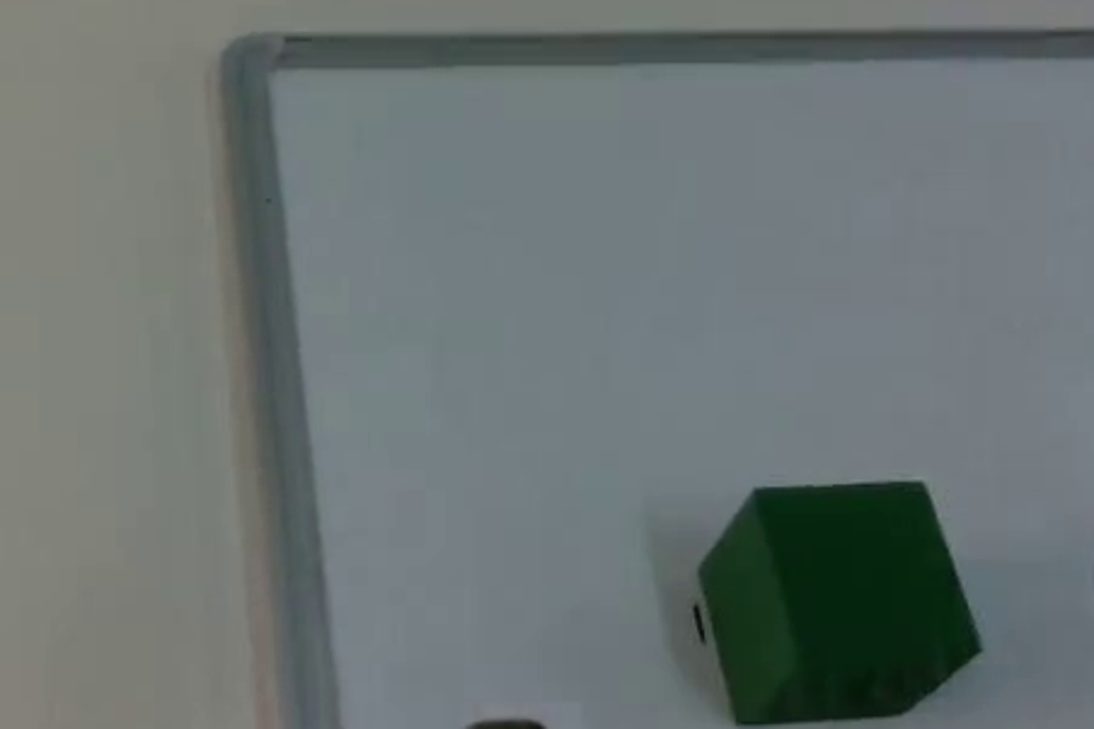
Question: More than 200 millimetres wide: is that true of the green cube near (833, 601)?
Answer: no

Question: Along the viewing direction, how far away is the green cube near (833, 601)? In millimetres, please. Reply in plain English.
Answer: The z-distance from the camera to the green cube near (833, 601) is 377 millimetres.

